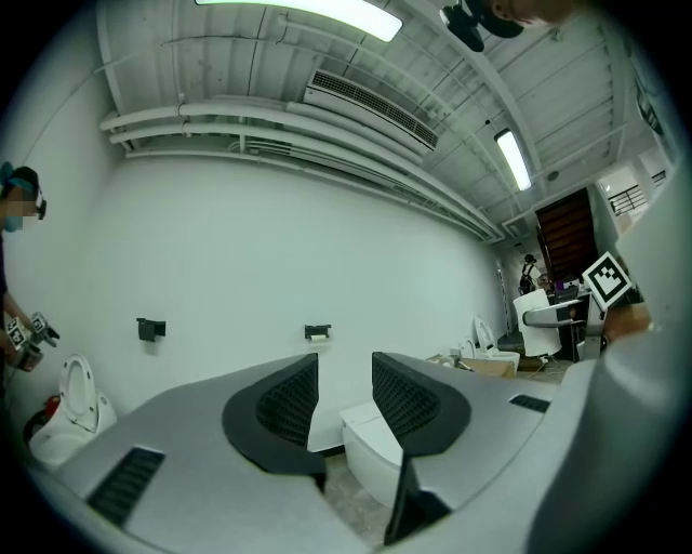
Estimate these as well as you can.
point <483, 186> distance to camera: 6.7 feet
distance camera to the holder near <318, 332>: 3.9 feet
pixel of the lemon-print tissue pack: not visible
